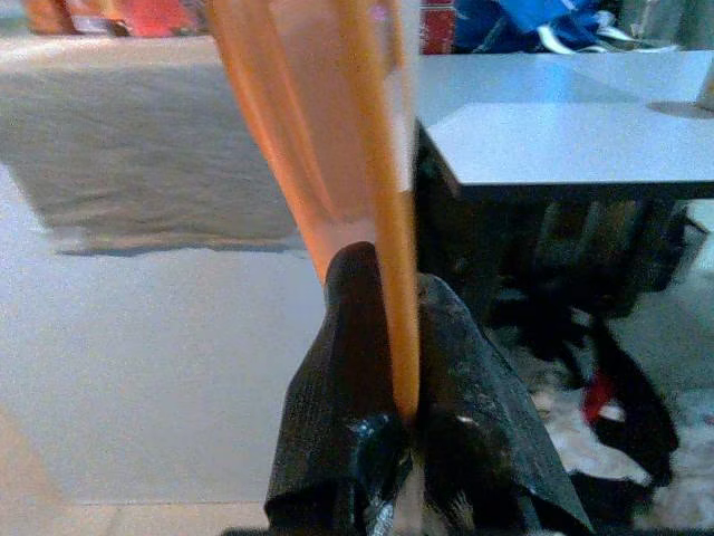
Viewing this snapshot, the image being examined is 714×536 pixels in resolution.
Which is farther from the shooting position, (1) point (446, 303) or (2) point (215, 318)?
(2) point (215, 318)

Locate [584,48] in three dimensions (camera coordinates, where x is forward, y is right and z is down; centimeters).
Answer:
(99.3, 50.3, -48.3)

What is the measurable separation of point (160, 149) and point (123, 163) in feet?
0.137

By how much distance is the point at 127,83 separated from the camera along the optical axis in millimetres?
380

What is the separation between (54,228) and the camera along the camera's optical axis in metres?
0.472

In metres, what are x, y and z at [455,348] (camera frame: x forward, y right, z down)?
(0.065, 0.014, 0.012)

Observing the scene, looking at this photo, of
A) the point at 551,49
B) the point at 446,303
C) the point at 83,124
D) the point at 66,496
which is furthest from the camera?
the point at 551,49

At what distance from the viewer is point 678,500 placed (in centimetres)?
74.4

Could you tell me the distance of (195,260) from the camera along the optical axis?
20.05 inches

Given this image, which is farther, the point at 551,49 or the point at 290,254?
the point at 551,49

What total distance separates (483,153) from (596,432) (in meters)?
0.535

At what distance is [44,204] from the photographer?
0.452 meters

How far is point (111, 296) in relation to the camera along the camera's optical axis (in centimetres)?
54.2

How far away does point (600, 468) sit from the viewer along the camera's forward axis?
2.232ft

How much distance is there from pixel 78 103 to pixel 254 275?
237 millimetres

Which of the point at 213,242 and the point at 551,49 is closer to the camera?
the point at 213,242

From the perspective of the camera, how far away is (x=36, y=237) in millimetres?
484

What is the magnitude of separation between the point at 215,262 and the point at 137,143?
0.154m

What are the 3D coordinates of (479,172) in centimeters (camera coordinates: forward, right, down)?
(41.3, 11.1, -8.5)

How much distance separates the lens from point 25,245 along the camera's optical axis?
1.610 ft

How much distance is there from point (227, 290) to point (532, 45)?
899 mm

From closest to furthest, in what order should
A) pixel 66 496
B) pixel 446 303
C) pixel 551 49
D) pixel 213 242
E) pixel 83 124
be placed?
pixel 446 303, pixel 83 124, pixel 213 242, pixel 66 496, pixel 551 49
